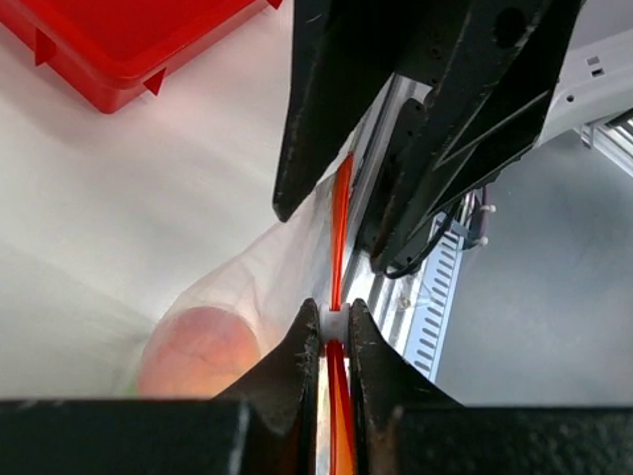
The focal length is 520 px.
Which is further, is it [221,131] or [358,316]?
[221,131]

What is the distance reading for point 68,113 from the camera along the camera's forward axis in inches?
15.86

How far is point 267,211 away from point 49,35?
0.661ft

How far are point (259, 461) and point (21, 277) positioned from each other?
368mm

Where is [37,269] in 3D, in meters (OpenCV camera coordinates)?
(-0.189, 0.022, 0.357)

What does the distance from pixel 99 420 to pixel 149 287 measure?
369mm

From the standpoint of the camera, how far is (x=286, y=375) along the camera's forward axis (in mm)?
92

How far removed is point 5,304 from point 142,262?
90 millimetres

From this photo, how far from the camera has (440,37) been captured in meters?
0.182

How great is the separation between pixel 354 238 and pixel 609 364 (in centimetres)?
36.2

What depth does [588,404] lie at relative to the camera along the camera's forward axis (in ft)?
1.807

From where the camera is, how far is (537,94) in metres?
0.162

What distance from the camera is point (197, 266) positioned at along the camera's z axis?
407mm

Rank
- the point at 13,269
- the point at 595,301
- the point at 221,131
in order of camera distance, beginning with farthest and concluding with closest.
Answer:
the point at 595,301 → the point at 221,131 → the point at 13,269

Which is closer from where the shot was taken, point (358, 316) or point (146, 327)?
point (358, 316)

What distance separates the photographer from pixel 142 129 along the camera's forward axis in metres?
0.426

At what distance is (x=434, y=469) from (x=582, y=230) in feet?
2.322

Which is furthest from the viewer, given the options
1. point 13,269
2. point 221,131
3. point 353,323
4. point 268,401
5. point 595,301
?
point 595,301

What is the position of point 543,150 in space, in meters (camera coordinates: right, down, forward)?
(0.303, -0.116, 0.674)

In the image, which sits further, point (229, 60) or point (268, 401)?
point (229, 60)

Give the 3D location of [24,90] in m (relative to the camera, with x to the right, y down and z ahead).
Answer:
(-0.217, -0.109, 0.394)

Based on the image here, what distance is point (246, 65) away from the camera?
0.497 metres

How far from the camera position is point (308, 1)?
6.30 inches
